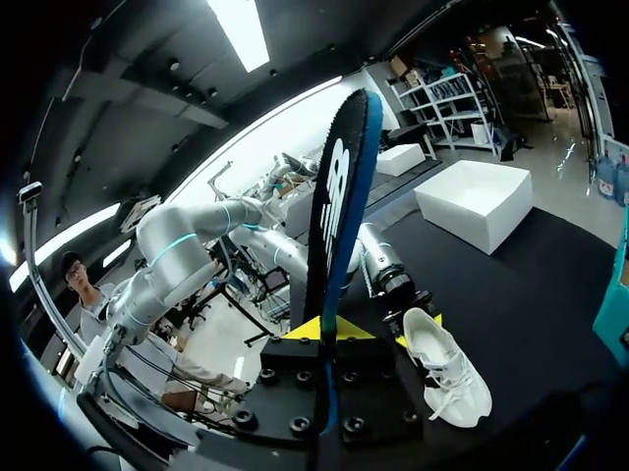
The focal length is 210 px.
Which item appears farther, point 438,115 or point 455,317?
point 438,115

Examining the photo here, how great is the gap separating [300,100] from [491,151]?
4.018 metres

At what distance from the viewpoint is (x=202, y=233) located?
40.5cm

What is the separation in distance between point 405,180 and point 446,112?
350.2cm

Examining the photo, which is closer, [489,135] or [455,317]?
[455,317]

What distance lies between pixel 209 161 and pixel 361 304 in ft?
15.669

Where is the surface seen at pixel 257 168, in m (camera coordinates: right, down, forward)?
(-1.614, -1.633, 4.197)

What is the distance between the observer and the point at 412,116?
12.011ft

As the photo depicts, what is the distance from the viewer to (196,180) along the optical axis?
4.066 meters

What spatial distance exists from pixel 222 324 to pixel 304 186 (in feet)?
10.193

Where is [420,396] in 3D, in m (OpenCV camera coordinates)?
(0.185, 0.318, 0.302)

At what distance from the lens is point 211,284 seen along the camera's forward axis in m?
1.674

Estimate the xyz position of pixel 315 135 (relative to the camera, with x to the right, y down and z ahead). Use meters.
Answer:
(-0.300, -2.330, 4.126)

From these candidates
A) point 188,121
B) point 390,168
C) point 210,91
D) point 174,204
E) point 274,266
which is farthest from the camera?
point 188,121

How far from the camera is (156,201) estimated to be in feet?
11.274

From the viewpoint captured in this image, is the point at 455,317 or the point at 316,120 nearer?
the point at 455,317

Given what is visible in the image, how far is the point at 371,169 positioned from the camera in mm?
66

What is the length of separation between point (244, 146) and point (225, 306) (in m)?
3.393

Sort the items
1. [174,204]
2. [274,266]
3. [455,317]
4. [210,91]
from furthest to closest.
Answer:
[210,91] > [274,266] > [455,317] > [174,204]

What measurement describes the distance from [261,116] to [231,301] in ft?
13.083

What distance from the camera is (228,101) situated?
11.115 feet

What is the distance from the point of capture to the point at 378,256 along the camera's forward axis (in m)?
0.527

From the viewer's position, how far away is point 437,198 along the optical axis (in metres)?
0.607
